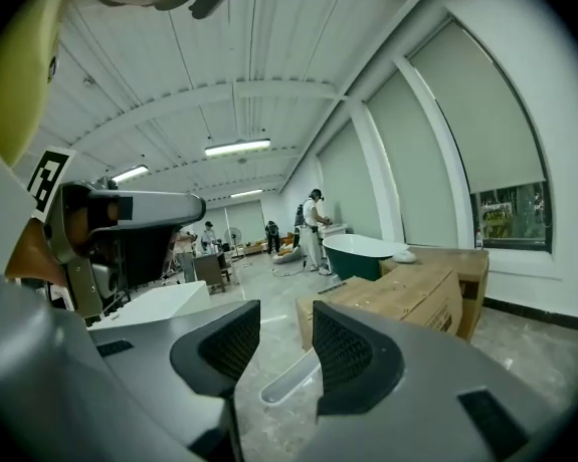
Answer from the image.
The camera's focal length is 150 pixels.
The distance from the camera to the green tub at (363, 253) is 61.0 inches.
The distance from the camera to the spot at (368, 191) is 84.1 inches.
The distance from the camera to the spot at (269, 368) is 34.9 inches.
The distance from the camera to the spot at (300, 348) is 41.7 inches.
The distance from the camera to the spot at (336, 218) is 125.3 inches.
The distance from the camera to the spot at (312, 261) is 116.5 inches.
